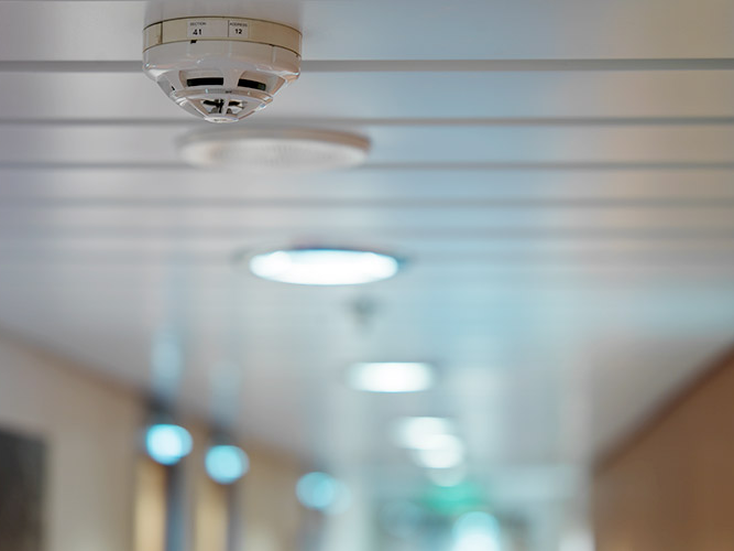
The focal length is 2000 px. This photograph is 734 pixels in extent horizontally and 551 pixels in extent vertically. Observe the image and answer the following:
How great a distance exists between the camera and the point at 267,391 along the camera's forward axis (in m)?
11.8

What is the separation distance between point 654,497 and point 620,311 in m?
6.04

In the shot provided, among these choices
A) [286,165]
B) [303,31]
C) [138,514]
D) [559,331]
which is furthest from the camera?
[138,514]

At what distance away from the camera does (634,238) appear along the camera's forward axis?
5355 millimetres

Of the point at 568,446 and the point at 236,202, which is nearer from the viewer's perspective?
the point at 236,202

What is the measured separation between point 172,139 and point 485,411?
10.2 m

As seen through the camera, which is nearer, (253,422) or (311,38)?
(311,38)

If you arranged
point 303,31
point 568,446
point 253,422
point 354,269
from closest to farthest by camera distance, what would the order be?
point 303,31 → point 354,269 → point 253,422 → point 568,446

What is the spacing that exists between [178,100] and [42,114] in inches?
42.4

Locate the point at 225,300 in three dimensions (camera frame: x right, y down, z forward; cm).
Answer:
(-49, 9, 694)

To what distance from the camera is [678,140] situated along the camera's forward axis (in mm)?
4012

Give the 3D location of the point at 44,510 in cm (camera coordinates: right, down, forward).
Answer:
(-150, 110, 932)

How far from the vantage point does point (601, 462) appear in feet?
62.5

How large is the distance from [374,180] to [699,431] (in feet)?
19.9

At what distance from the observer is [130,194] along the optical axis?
4713mm

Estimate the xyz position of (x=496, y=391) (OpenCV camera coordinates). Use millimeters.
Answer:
(772, 690, 11879)

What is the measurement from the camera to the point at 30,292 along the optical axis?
6.73 metres

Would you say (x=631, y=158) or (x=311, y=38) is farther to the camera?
(x=631, y=158)

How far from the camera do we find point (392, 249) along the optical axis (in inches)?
222

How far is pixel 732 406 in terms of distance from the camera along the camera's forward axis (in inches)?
351

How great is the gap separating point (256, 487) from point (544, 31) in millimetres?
17412

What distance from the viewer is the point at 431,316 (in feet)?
24.7

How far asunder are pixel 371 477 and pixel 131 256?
2589cm
